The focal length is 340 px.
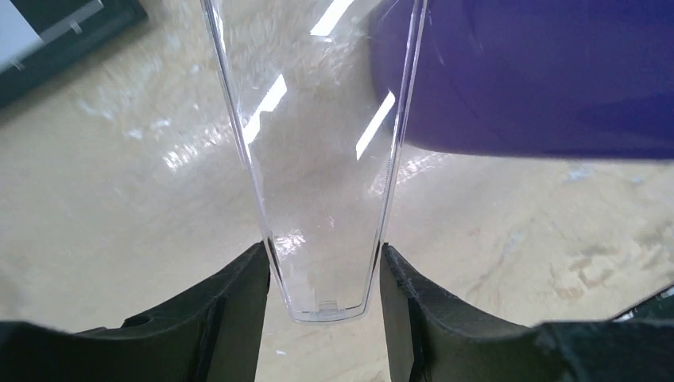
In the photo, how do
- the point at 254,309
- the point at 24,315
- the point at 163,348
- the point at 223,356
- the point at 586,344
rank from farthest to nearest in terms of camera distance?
the point at 24,315, the point at 254,309, the point at 223,356, the point at 163,348, the point at 586,344

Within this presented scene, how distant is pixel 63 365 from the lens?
0.038 metres

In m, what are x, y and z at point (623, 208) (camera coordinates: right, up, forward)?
(0.214, -0.011, 0.256)

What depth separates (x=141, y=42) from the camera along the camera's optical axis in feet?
0.628

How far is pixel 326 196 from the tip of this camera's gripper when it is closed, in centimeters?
8.0

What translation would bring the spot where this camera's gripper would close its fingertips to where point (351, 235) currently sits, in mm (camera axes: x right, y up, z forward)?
(14, -4, 84)

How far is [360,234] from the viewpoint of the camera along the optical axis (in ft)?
0.762

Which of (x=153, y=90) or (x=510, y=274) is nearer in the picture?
(x=153, y=90)

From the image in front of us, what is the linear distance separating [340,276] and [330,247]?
2.3 centimetres

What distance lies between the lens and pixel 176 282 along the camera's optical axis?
23.7cm

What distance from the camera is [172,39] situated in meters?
0.192

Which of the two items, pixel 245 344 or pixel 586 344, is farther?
pixel 245 344

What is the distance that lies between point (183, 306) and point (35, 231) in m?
0.209

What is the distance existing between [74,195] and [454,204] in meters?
0.249

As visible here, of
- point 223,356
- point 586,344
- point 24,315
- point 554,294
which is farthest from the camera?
point 554,294

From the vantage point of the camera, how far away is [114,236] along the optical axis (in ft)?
0.729

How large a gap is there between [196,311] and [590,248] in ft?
0.969

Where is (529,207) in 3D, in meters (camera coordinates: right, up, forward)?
(0.137, -0.010, 0.248)

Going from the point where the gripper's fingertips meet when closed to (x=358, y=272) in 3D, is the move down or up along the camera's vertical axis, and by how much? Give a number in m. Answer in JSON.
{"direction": "down", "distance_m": 0.031}

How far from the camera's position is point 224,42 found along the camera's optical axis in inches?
7.69

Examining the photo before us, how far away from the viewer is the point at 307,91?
0.207 metres

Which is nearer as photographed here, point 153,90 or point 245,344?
point 245,344

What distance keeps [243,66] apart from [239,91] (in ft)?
0.048

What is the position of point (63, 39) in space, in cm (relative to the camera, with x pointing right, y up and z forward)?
(-14.0, 7.7, 16.9)

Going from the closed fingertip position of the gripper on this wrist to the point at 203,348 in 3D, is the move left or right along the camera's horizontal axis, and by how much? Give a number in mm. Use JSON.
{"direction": "left", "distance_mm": 20}

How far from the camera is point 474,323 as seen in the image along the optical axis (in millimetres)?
66

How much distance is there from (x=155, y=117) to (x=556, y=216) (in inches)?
11.17
